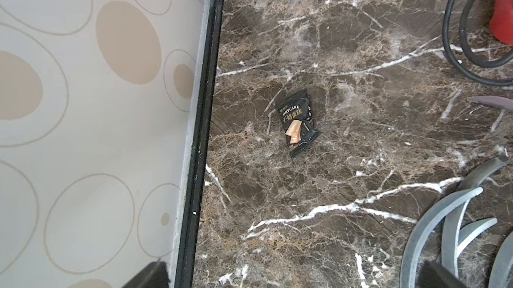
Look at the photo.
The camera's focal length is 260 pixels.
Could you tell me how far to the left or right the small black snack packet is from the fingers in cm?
Right by 0.2 cm.
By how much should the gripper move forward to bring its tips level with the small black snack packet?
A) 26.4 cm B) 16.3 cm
A)
